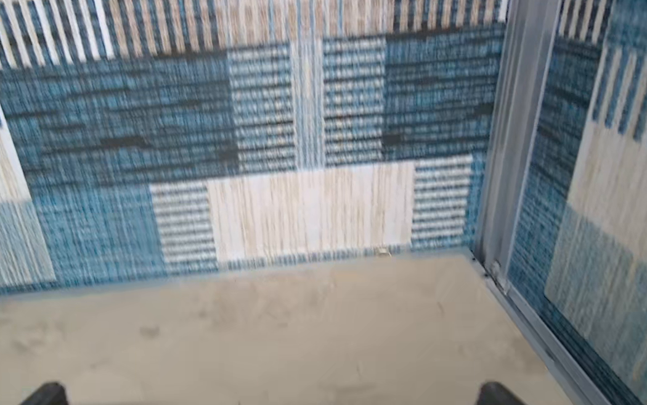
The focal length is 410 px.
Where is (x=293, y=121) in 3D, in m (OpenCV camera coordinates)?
(-0.033, -0.080, 0.428)

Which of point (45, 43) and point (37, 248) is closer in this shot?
point (45, 43)

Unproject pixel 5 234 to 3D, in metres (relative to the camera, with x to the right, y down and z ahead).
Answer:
(-0.361, 0.034, 0.435)

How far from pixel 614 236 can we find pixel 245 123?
333 mm

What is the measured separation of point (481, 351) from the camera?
1.360ft

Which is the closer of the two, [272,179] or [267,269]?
[272,179]

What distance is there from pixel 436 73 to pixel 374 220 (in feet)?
0.546

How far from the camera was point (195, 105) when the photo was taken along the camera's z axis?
0.404 meters

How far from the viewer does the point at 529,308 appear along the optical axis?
0.475 meters

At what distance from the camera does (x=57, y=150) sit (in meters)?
0.402

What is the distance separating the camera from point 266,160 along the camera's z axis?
17.45 inches

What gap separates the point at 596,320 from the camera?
0.400 m

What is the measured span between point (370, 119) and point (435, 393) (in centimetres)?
24.3

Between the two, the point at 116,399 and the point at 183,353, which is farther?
the point at 183,353

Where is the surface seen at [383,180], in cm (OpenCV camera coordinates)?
(6.4, -2.5, 47.7)

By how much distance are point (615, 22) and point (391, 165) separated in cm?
21.7

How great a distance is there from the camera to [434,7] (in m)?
0.397

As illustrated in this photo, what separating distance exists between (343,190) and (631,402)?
11.53 inches

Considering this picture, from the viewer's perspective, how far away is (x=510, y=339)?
431mm

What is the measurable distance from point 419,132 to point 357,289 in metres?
0.174

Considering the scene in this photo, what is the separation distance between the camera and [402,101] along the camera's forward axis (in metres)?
0.437
